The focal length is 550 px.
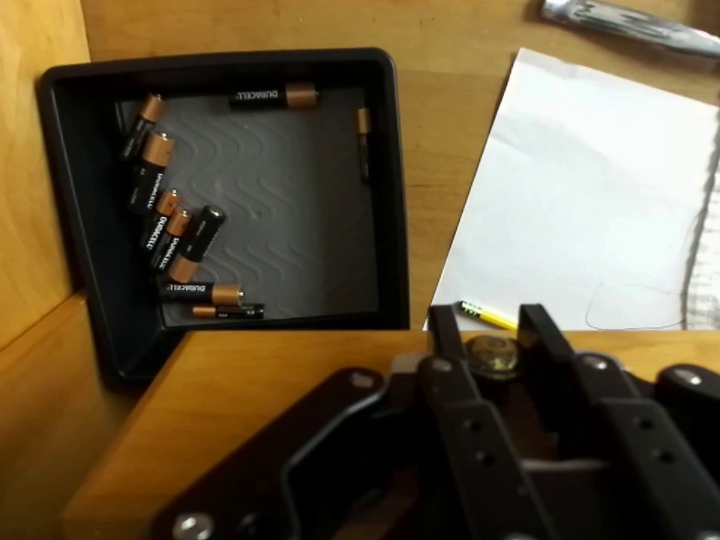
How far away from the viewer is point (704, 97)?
0.986ft

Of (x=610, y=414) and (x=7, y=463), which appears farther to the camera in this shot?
(x=7, y=463)

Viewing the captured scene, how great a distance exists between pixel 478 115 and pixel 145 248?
207 millimetres

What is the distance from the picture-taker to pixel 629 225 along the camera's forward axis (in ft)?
1.092

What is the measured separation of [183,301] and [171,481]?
21.7 cm

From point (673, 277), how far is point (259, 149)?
27.1 cm

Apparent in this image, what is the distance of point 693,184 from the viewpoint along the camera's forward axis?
320mm

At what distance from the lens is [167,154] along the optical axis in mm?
311

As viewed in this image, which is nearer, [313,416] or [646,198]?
[313,416]

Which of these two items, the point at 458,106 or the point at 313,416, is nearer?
the point at 313,416

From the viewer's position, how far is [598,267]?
1.134 ft

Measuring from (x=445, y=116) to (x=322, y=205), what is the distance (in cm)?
8.8

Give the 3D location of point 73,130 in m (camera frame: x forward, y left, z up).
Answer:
(0.281, 0.141, 0.069)

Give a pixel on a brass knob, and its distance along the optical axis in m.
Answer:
(495,358), 0.152 m

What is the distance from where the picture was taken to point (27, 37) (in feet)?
0.865

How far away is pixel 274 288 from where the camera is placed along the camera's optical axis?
1.124 ft

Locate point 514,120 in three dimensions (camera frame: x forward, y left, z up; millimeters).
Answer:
(313, -89, 86)

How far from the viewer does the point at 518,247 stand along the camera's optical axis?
344 millimetres

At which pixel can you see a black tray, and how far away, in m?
[392, 247], 0.305 m
